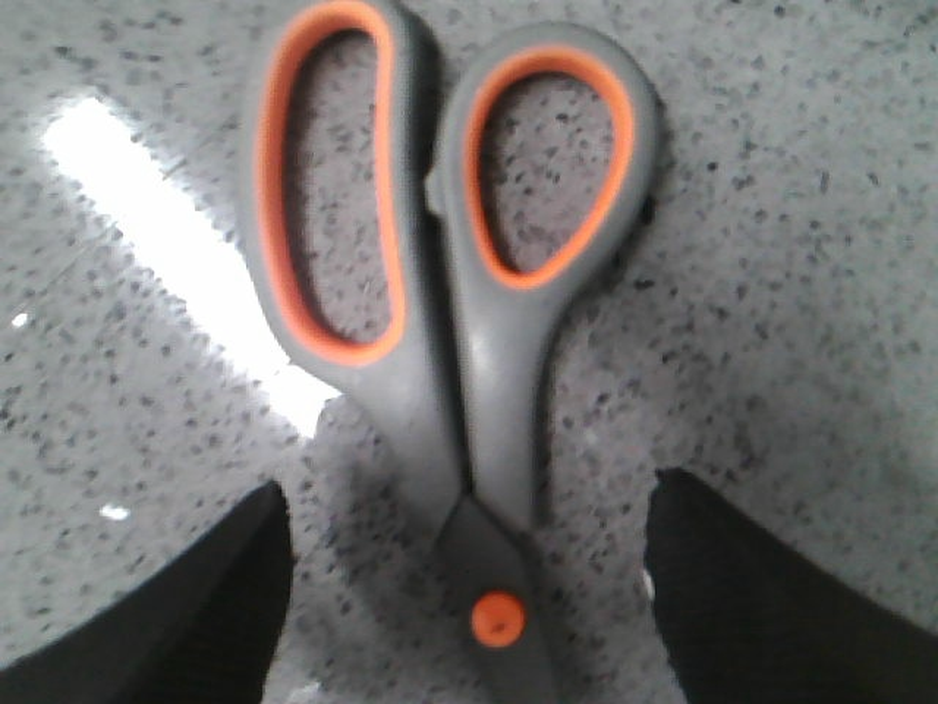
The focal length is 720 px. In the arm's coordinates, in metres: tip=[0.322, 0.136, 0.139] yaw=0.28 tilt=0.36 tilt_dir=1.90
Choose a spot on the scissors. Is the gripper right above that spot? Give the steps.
Scissors: at (447, 382)
Spot straight below the gripper: (479, 504)
Error right in the image ≈ -0.005 m
Error up in the image ≈ 0.023 m
Image right, in the arm's axes = (cos(yaw), sin(yaw)) = (cos(0.28), sin(0.28)) = (0.961, 0.276)
Image up, in the arm's axes = (-sin(yaw), cos(yaw)) = (-0.276, 0.961)
Move = error right · image right + error up · image up = -0.005 · (0.961, 0.276) + 0.023 · (-0.276, 0.961) = (-0.011, 0.021) m
New position = tip + move = (0.322, 0.136) + (-0.011, 0.021) = (0.311, 0.157) m
Distance to move = √((-0.011)² + 0.021²) = 0.024 m
Lined up (within 0.02 m)? 0.024 ≥ 0.02, so no
